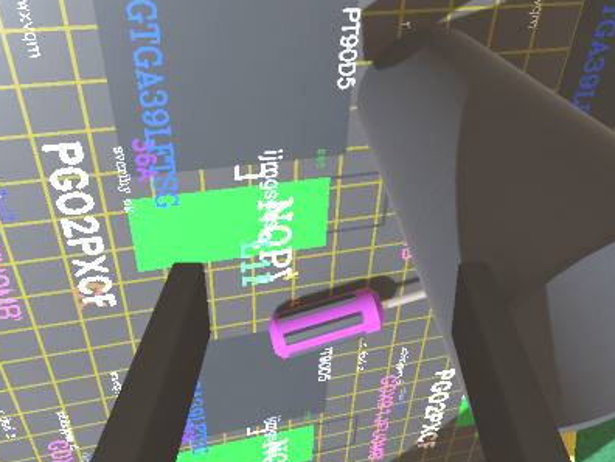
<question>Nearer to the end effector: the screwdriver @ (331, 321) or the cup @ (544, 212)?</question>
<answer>cup</answer>
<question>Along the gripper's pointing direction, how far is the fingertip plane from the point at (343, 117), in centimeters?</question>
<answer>10.9</answer>
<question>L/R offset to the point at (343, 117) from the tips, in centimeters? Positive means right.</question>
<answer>0.4</answer>
